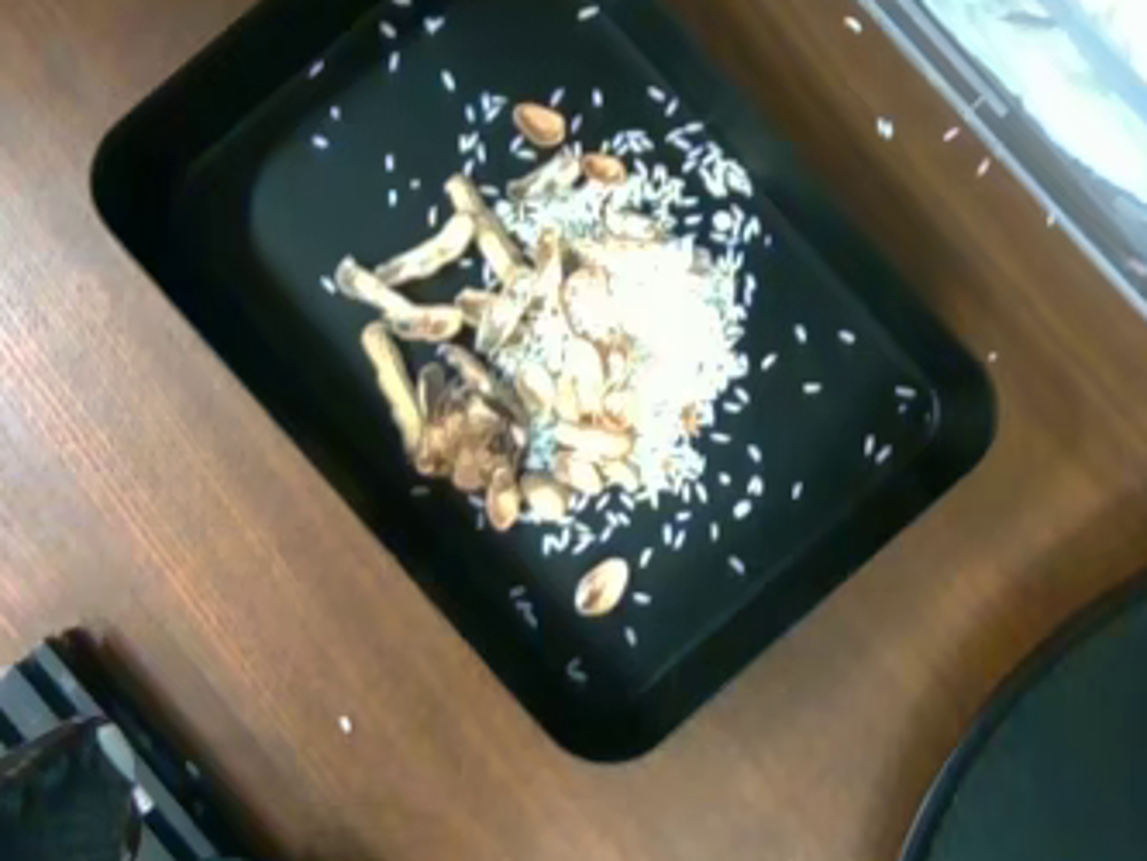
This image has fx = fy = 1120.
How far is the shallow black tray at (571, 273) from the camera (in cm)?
39.9
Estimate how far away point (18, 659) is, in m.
0.401
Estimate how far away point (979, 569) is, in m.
0.407
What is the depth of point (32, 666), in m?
0.387
